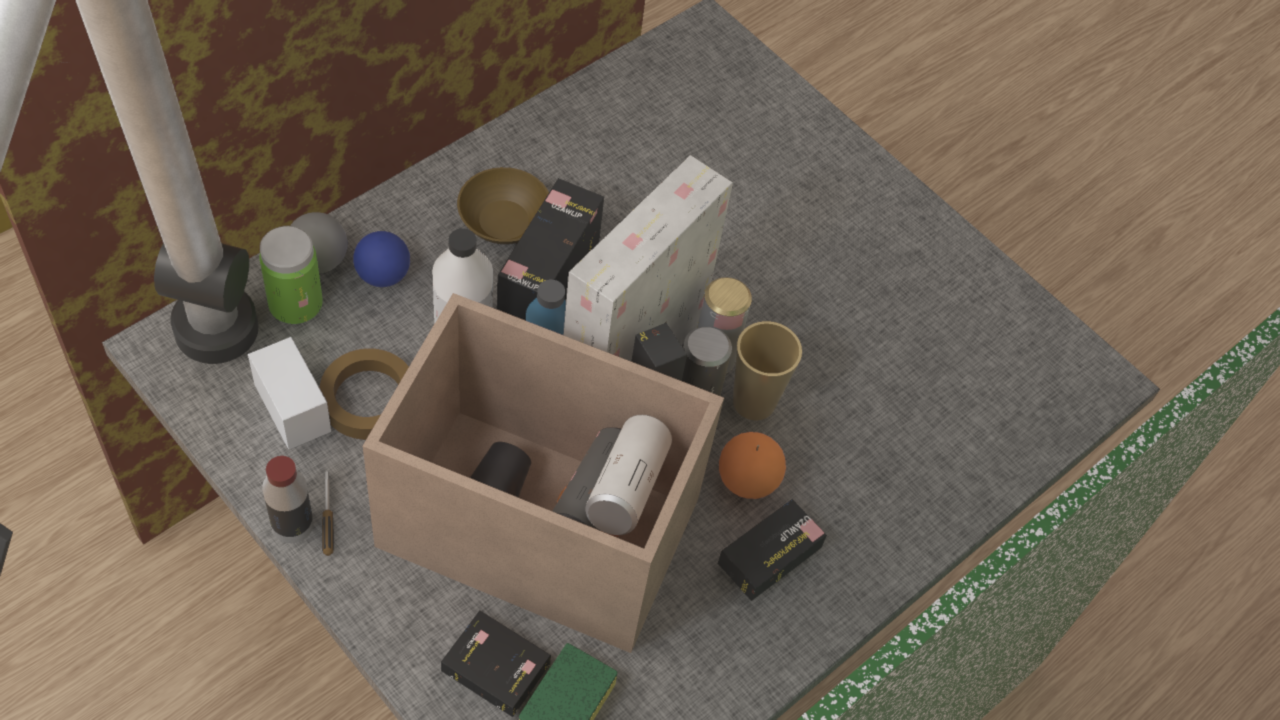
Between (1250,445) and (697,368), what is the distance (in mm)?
1447

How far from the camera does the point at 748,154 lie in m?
2.046

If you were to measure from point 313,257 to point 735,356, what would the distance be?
0.497 meters

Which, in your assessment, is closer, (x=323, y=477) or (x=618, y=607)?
(x=618, y=607)

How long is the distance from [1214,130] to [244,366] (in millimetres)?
2145

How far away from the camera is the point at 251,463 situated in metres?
1.739

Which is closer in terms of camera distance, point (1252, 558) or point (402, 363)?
point (402, 363)

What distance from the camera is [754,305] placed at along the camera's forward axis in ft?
6.287

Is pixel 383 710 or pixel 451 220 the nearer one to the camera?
pixel 451 220

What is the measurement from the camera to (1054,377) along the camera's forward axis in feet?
6.227

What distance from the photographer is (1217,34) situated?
129.93 inches

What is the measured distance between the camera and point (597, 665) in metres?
1.611

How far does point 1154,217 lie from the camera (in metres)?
3.011

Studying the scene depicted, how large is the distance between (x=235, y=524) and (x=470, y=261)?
0.982 metres

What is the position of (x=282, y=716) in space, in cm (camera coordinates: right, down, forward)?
(-53.0, 52.9, 233.2)

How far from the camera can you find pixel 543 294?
170.8 cm

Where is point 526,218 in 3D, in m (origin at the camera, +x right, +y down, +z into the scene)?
(-0.141, -0.176, 1.952)
